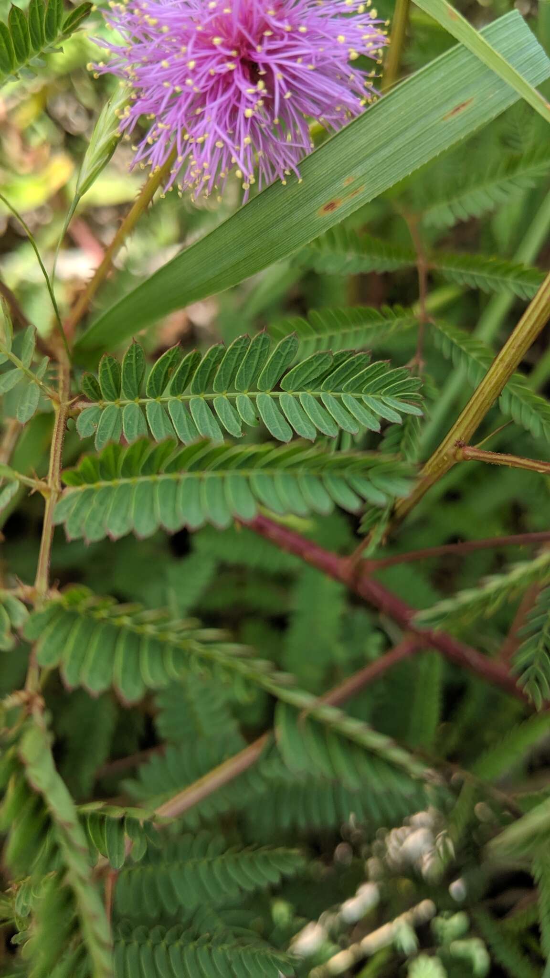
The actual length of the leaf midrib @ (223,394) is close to 25 millimeters.
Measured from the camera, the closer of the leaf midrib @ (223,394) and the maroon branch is the leaf midrib.
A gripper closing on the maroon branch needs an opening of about 2 millimeters.
